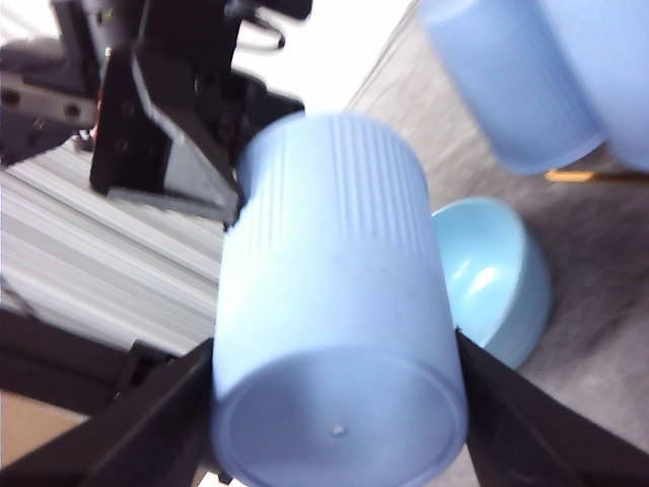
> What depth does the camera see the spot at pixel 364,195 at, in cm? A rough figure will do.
11 cm
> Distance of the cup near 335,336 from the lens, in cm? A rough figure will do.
9 cm
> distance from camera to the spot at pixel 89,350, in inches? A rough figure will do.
17 in
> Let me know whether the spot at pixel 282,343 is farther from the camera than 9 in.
no
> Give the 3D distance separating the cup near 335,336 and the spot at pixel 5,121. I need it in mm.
213 mm
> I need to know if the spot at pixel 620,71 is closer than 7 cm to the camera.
no
